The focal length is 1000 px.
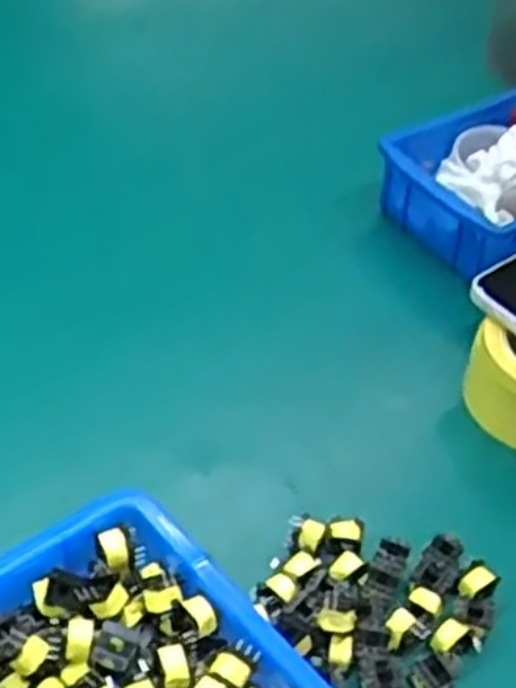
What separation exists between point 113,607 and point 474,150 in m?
0.460

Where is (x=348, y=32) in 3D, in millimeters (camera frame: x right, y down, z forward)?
(90, -307, 1044)

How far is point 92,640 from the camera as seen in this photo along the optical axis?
0.446 metres

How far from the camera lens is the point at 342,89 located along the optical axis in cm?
102.9

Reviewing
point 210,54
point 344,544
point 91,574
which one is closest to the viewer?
point 91,574

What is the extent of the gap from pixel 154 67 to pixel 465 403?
0.638m

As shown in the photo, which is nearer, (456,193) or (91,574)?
(91,574)

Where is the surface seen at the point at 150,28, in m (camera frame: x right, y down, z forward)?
(-0.118, -0.340, 1.137)

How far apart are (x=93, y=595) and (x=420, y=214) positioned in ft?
1.313

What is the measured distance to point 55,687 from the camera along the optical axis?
1.472 feet

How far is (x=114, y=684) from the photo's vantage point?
0.438m

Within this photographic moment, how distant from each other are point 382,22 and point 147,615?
73.0cm

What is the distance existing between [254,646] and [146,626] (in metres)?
0.061

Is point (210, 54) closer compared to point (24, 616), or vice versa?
point (24, 616)

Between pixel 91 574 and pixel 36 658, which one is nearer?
pixel 36 658

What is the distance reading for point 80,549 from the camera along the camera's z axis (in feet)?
1.605

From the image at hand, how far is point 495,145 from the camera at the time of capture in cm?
75.7

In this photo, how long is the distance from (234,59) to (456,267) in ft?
1.550

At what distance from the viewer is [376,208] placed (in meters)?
0.793

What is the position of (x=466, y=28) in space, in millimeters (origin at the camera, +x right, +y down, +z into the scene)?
(193, -289, 972)

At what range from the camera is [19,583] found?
0.478 metres

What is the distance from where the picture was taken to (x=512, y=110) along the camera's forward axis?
79.4cm

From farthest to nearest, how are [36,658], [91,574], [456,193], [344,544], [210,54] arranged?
[210,54]
[456,193]
[344,544]
[91,574]
[36,658]
